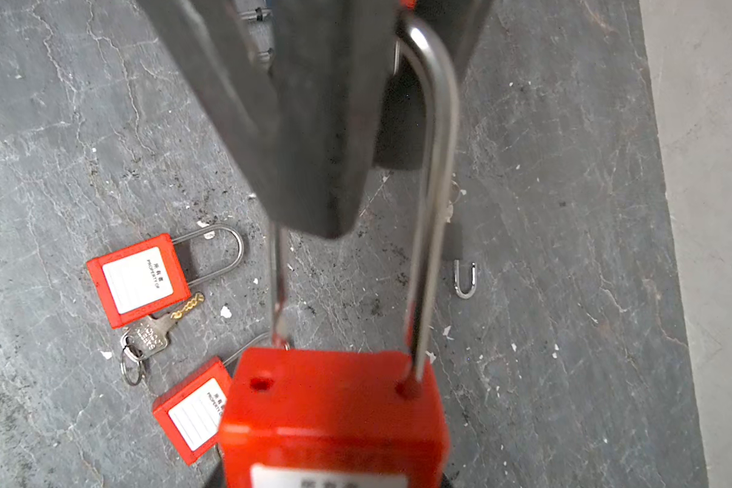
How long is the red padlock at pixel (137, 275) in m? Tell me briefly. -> About 0.090 m.
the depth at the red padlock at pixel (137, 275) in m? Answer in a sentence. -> It's 0.233 m away.
